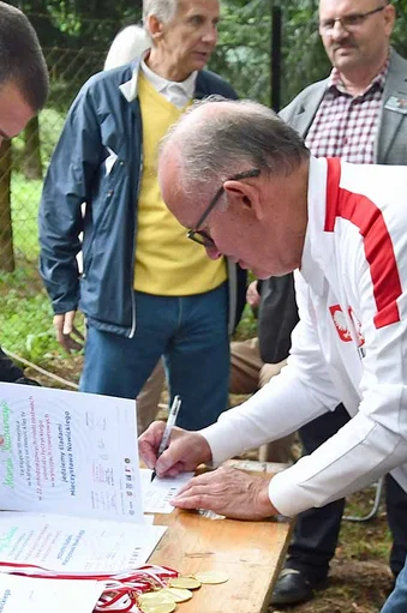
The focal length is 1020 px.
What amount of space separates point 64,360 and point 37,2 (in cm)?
256

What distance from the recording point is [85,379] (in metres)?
3.57

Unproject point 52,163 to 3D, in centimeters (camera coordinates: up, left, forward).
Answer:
(50, 53, 356)

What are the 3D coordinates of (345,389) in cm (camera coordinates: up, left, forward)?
(-17, -29, 213)

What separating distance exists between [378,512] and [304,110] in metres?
1.84

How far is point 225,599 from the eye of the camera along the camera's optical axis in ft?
5.62

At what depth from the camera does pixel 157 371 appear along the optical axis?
4.13m

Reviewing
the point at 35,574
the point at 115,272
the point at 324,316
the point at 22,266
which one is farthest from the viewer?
the point at 22,266

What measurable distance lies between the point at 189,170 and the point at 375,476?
0.66 m

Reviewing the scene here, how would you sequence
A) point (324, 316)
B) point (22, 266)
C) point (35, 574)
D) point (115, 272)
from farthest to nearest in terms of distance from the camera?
1. point (22, 266)
2. point (115, 272)
3. point (324, 316)
4. point (35, 574)

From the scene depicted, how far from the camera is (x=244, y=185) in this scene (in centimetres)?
186

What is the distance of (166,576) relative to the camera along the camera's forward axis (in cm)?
177

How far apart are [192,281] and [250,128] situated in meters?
1.69

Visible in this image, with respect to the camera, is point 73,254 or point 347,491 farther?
point 73,254

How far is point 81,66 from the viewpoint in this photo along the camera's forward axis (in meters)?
6.47

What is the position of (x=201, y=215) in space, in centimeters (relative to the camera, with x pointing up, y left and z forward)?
(17, 0, 192)

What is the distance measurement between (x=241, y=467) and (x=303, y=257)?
1.98ft

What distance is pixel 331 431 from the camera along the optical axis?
11.9ft

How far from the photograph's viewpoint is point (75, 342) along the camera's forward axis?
12.4ft

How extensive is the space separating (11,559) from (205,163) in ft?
2.59

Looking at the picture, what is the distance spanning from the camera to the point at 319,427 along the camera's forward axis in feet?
11.9

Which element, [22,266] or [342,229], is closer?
[342,229]

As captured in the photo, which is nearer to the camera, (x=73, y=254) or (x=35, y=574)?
(x=35, y=574)
